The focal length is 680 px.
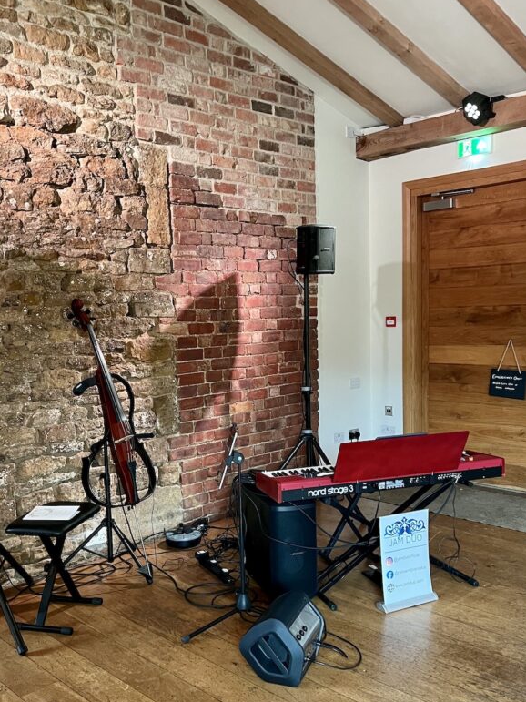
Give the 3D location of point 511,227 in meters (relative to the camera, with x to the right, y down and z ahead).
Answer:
(1.84, -0.91, 5.20)

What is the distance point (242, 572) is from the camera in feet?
10.2

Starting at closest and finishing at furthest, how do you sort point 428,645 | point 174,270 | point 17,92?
point 428,645 < point 17,92 < point 174,270

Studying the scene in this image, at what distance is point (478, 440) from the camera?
5.45m

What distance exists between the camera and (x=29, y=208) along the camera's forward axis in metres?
3.65

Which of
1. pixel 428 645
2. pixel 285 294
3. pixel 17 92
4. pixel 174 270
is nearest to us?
pixel 428 645

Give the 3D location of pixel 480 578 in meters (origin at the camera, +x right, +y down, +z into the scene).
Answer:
(1.14, 1.20, 3.60)

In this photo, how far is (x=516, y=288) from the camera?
17.1ft

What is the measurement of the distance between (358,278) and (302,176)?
3.34ft

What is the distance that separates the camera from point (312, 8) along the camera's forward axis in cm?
453

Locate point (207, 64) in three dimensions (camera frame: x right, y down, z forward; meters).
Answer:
(-0.37, -1.88, 4.58)

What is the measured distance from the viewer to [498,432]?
17.5ft

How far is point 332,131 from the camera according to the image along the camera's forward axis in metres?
5.57

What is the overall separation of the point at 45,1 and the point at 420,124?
114 inches

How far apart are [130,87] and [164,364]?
1672 mm

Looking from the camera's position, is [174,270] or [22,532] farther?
[174,270]

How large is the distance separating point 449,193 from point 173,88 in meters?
2.37

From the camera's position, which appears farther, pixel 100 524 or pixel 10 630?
pixel 100 524

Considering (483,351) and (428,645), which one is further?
(483,351)

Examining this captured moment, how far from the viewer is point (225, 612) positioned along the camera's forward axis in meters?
3.23

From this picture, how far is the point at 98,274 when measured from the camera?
3.95 m

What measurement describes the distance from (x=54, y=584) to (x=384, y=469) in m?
1.76

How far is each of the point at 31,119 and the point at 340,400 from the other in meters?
3.20
